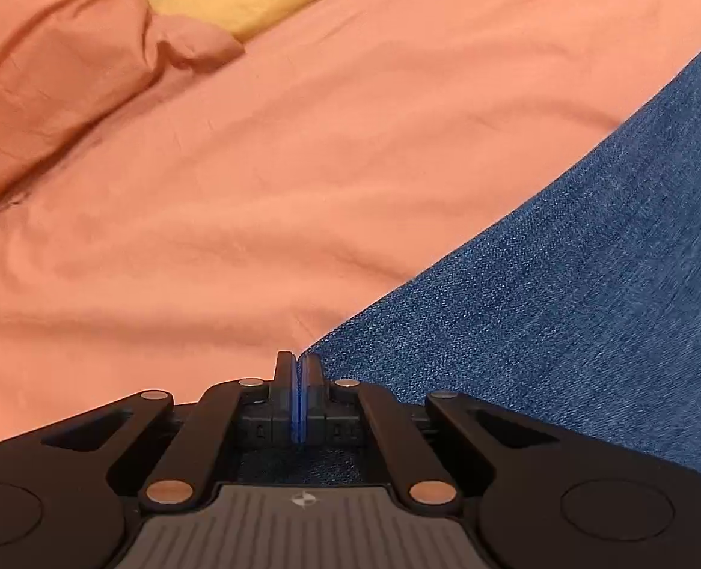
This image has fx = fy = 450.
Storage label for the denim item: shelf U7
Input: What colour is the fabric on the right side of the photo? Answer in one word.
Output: Blue
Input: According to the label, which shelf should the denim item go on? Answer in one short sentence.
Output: The denim item should go on shelf U7.
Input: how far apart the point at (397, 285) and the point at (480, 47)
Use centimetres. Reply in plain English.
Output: Just about 20.7 cm.
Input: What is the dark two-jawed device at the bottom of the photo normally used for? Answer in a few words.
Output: Gripping and holding objects
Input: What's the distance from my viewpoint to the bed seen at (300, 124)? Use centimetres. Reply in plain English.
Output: Depth: 29.9 cm.
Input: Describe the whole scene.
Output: A dark gripper at the bottom of the view has its jaws closed at the edge of a piece of blue denim. The denim lies on a wrinkled orange sheet, with more bunched orange fabric at the upper left and a bit of yellow fabric at the top.
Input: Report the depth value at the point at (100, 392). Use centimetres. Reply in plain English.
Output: Depth: 23.1 cm.
